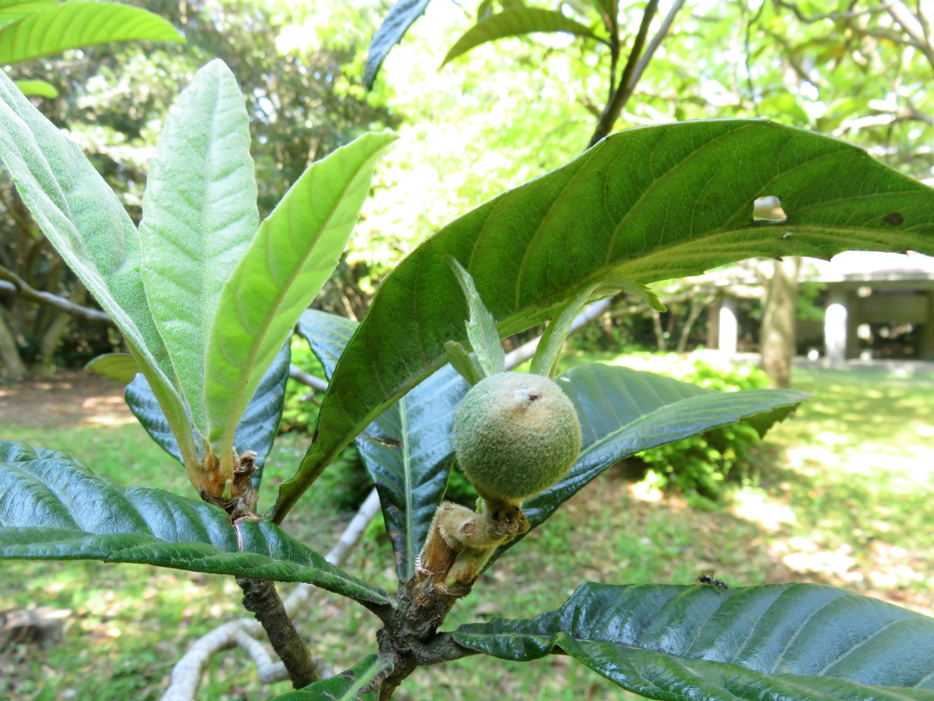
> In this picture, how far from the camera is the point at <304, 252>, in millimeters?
136
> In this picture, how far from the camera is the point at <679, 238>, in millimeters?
144
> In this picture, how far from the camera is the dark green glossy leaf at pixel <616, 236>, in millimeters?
144
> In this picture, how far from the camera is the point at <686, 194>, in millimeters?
139
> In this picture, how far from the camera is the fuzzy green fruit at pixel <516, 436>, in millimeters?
116
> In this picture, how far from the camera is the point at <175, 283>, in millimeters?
155
